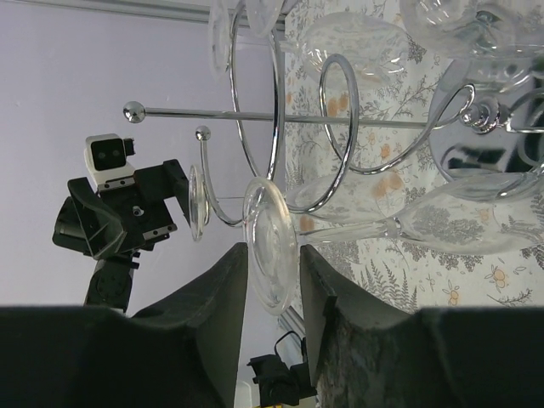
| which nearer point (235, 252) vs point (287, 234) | point (235, 252) |
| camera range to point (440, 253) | 37.2 cm |
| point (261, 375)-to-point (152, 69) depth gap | 16.3 cm |
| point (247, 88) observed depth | 84.3 cm |
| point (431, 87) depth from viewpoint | 37.2 cm |
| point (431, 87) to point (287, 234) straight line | 31.3 cm |
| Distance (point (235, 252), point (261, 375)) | 55.9 cm |
